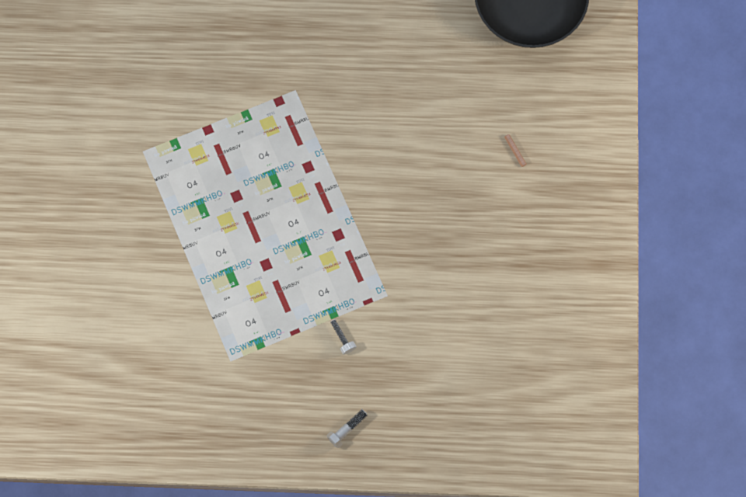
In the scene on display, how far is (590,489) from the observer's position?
2195 mm

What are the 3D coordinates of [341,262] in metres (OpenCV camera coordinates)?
(-0.039, 0.018, 2.276)

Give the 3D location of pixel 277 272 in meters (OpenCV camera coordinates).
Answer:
(-0.119, 0.030, 2.273)

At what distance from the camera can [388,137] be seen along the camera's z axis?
2323mm

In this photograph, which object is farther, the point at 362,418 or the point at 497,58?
the point at 497,58

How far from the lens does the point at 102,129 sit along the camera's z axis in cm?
232.8

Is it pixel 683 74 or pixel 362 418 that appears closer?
pixel 362 418

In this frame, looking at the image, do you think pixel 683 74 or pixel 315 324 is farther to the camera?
pixel 683 74

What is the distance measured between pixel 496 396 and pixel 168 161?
50.9cm

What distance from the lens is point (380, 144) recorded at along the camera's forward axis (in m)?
2.320

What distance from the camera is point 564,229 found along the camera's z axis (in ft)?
7.504

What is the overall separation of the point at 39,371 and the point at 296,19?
560mm

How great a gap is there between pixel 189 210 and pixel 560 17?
538 millimetres

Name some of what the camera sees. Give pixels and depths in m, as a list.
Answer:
- bolt (346, 429): 2.202 m

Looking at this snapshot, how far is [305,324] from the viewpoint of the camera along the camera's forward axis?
225.4 cm

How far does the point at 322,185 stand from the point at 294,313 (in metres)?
0.169

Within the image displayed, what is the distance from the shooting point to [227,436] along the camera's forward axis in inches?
87.22

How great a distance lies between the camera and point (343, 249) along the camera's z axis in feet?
7.483
